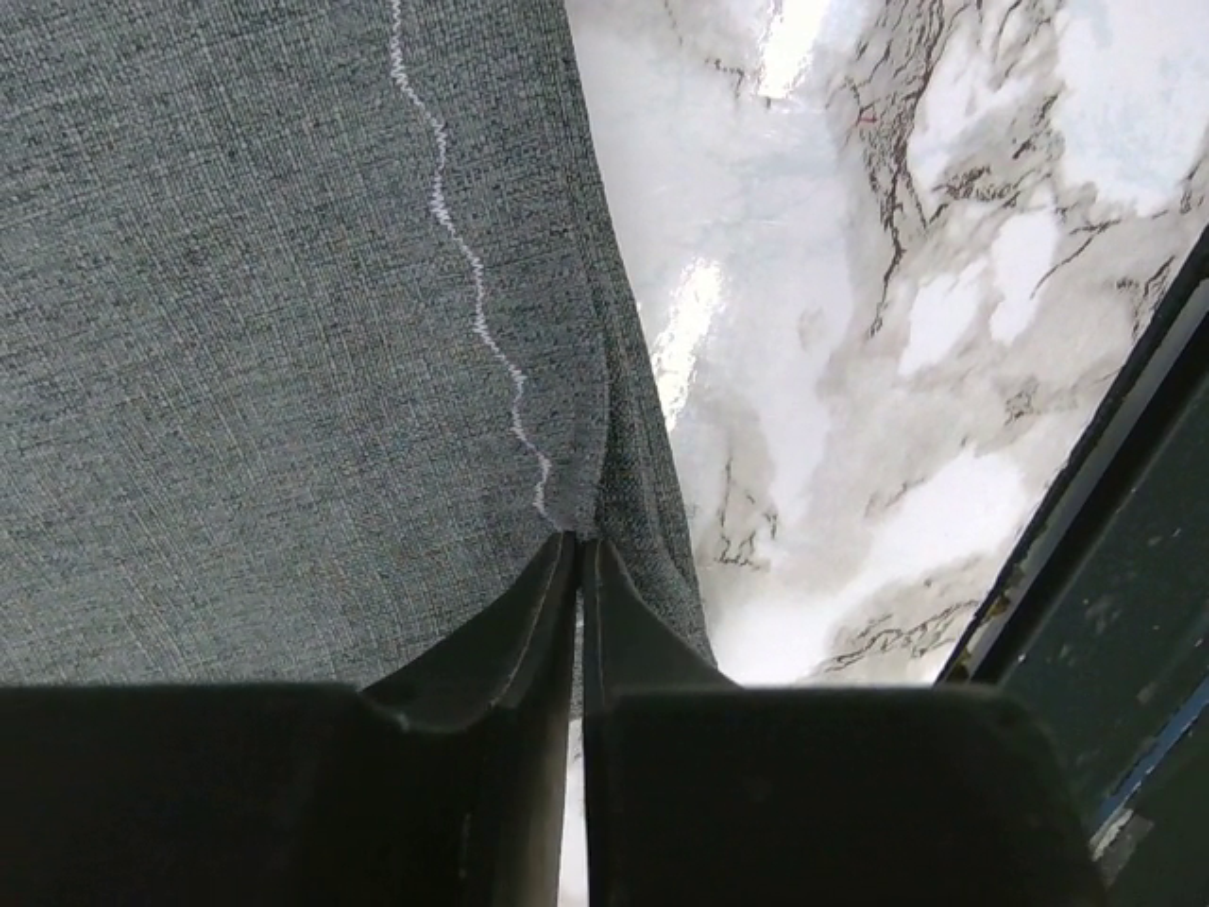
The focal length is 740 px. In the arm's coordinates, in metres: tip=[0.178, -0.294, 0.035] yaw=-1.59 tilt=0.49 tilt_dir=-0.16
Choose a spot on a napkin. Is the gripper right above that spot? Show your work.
Napkin: at (265, 341)
Going straight down, the gripper lands at: (575, 522)
Error right in the image ≈ -0.060 m
Error up in the image ≈ 0.042 m
Image right, in the arm's axes = (cos(yaw), sin(yaw)) = (cos(-1.59), sin(-1.59)) = (-0.019, -1.000)
Image up, in the arm's axes = (-sin(yaw), cos(yaw)) = (1.000, -0.019)
Move = error right × image right + error up × image up = -0.060 × (-0.019, -1.000) + 0.042 × (1.000, -0.019) = (0.043, 0.059) m
Target = tip + move = (0.178, -0.294) + (0.043, 0.059) = (0.221, -0.235) m
Distance to move = √(0.043² + 0.059²) = 0.073 m
Lined up (within 0.02 m)? 0.073 ≥ 0.02, so no
